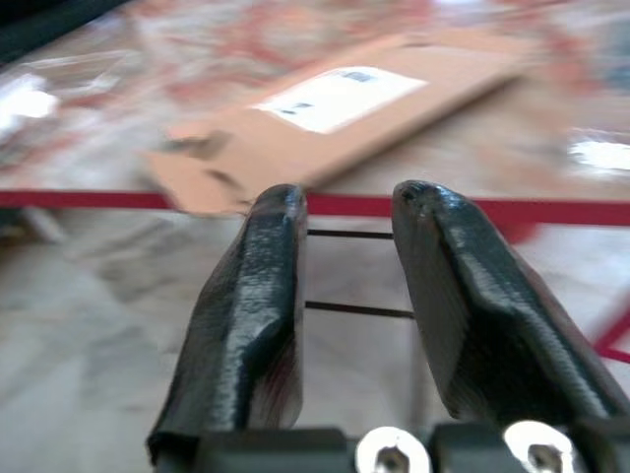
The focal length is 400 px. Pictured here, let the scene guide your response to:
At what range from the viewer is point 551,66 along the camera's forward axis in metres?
0.309

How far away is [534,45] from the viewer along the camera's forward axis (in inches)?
13.76

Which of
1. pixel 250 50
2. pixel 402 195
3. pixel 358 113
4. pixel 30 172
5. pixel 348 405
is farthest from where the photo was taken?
pixel 348 405

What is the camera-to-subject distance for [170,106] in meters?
0.378

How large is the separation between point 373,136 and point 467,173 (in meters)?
0.060

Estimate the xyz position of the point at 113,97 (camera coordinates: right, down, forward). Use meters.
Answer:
(-0.211, -0.143, 0.421)

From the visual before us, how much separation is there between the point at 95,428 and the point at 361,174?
0.934 meters

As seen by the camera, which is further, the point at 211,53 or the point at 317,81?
the point at 211,53

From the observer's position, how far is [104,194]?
292 mm

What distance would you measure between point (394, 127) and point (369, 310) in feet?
2.148

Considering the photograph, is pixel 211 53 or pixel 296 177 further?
pixel 211 53

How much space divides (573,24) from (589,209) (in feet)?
0.849

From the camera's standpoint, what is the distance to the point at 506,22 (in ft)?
1.317

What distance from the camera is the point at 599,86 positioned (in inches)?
10.95

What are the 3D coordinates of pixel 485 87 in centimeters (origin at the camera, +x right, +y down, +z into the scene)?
(11.9, -10.1, 27.8)

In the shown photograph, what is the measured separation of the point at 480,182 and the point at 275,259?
193 mm

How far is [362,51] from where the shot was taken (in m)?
0.374

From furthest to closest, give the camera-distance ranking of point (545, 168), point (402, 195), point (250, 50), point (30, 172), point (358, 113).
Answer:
point (250, 50)
point (30, 172)
point (358, 113)
point (545, 168)
point (402, 195)

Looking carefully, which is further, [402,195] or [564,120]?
[564,120]

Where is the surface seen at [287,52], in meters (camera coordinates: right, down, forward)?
(-0.029, -0.197, 0.436)

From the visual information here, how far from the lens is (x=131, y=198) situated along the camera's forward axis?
290 millimetres

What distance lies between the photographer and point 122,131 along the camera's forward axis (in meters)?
0.355

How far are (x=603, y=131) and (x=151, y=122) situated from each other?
0.344 metres
